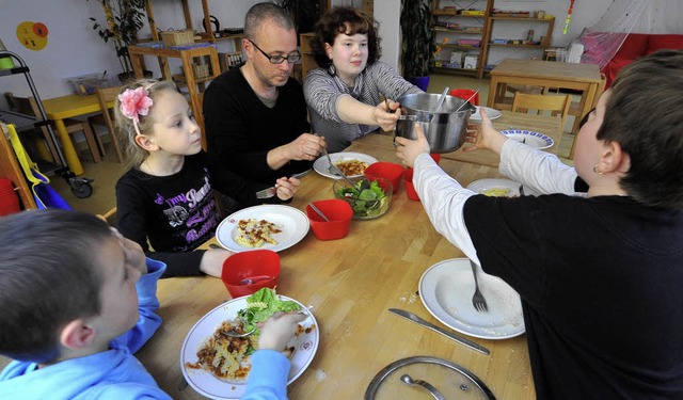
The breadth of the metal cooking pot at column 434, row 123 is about 0.173 m.
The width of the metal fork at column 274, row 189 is 0.021 m.
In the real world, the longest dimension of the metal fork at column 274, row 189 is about 0.180 m.
